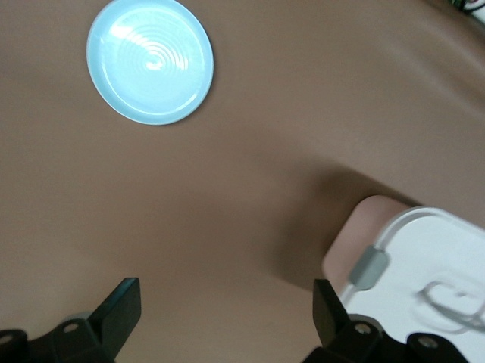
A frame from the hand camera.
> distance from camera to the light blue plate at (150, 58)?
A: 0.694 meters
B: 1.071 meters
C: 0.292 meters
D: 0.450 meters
D
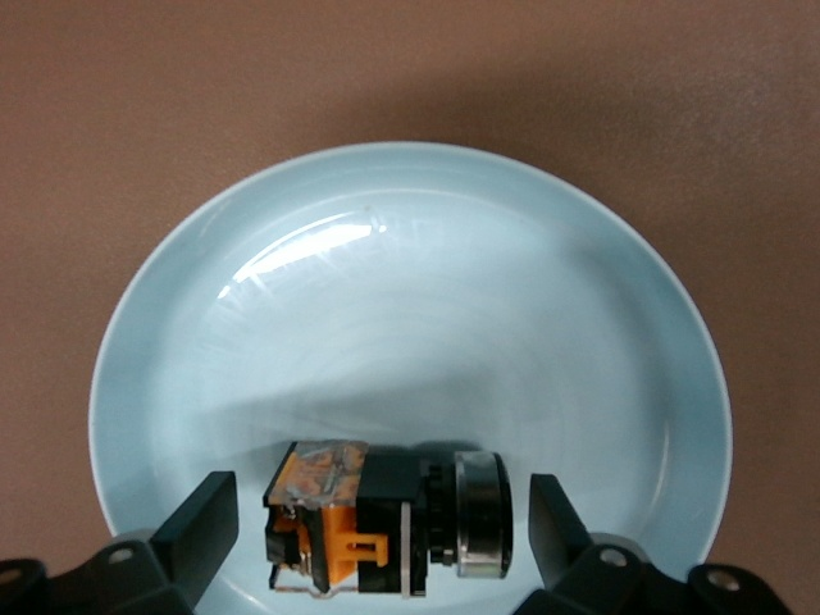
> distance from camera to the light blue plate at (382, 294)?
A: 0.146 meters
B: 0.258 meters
A
